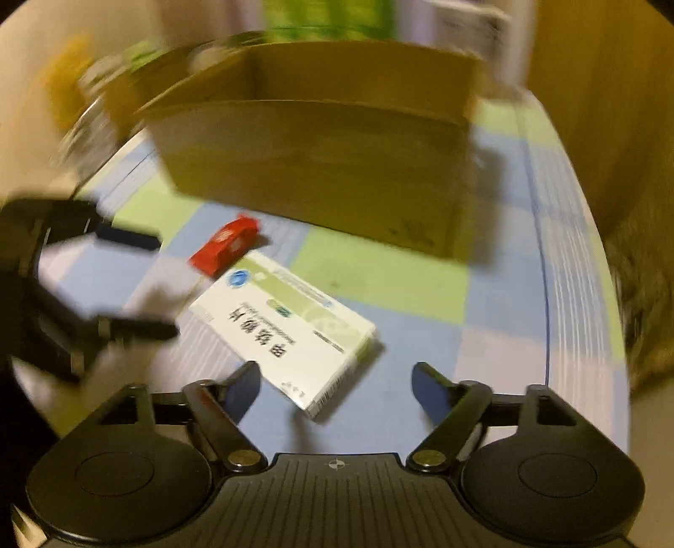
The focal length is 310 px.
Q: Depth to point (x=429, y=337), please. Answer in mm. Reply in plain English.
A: Maybe 226 millimeters.
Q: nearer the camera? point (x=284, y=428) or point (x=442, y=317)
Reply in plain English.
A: Point (x=284, y=428) is closer to the camera.
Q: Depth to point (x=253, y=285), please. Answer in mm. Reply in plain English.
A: Depth: 231 millimeters.
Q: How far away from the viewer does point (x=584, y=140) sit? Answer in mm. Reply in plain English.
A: Roughly 525 millimeters.
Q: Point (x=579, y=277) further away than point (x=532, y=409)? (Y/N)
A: Y
